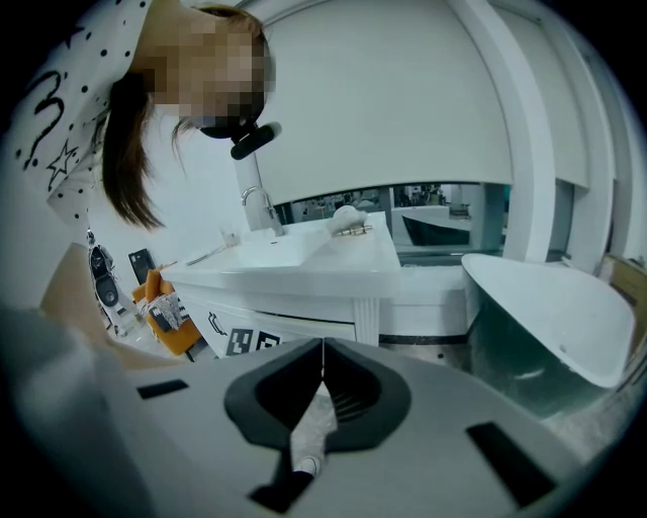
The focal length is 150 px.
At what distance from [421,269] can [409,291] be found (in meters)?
0.247

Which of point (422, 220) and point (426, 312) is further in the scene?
point (422, 220)

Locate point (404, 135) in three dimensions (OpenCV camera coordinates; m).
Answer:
(0.373, -0.605, 0.560)

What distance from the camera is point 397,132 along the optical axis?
0.564 metres

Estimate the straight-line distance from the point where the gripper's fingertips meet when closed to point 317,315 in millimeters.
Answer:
223

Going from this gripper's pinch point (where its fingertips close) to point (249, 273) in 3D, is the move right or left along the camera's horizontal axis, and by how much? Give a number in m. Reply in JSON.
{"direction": "left", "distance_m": 0.152}

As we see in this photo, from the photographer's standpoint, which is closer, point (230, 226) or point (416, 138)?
point (416, 138)

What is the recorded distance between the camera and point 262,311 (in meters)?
0.383

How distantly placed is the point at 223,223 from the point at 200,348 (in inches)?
39.59

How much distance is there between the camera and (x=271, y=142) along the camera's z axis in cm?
75.3

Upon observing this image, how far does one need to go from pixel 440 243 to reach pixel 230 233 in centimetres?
158.0

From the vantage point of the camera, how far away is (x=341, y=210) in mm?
561

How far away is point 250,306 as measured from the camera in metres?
0.391

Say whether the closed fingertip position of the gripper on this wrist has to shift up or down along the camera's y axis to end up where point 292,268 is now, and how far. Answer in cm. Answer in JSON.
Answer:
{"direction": "up", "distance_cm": 4.1}

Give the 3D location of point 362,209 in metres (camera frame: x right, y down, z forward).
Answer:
(0.305, -0.443, 1.258)

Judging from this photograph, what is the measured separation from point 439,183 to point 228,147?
1145mm

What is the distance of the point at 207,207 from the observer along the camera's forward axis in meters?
0.879

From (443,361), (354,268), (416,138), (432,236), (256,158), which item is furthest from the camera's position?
(432,236)

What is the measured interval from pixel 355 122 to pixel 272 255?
2.508 feet

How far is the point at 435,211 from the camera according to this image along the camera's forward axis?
249.0 cm

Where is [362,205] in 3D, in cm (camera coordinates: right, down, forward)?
(31.2, -48.9, 128.0)

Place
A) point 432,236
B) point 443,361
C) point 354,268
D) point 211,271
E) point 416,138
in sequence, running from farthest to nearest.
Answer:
1. point 432,236
2. point 443,361
3. point 416,138
4. point 211,271
5. point 354,268

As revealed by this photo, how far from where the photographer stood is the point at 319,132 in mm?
665

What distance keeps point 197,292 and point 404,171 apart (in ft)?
3.482

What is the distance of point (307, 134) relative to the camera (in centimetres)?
68.5

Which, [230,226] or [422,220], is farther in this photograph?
[422,220]

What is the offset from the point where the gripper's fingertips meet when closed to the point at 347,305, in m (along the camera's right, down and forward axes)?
(0.046, 0.030, 0.177)
